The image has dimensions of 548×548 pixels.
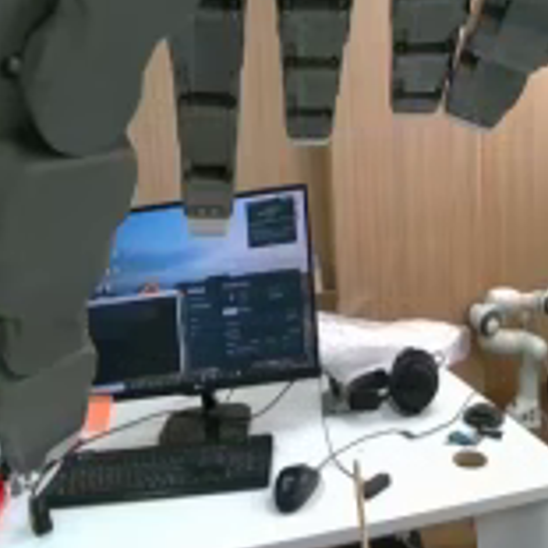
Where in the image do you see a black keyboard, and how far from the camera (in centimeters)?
[167, 471], 92.6 centimeters

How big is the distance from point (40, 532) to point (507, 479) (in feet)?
2.60

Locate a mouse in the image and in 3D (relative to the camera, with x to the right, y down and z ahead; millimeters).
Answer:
(295, 486), at (35, 268, 802)

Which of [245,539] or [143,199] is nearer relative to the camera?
[245,539]

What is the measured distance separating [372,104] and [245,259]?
1767mm

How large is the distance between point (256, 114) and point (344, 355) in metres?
1.79

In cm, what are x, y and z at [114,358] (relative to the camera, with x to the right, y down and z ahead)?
(-35.9, 14.5, 109.7)

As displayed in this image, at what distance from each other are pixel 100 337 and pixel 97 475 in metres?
0.25

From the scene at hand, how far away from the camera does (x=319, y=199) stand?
2.79m

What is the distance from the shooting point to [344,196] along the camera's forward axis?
8.604 ft

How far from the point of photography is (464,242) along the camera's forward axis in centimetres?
273.0

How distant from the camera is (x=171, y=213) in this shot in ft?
3.60

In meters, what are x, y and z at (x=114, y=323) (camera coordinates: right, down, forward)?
(-0.359, 0.085, 1.099)

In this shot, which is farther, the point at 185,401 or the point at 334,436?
the point at 185,401

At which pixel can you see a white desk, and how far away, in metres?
(220, 535), 0.757 metres

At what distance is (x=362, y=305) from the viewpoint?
2.47 metres

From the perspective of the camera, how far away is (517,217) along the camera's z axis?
2.77m

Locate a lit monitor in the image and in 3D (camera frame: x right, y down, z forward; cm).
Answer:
[252, 312], at (-4.7, 6.6, 107.8)

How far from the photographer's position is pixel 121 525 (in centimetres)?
81.8

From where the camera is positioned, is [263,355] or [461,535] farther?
[461,535]

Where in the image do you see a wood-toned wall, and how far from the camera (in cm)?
(387,228), 266.2 cm

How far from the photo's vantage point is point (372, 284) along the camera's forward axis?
8.764 ft
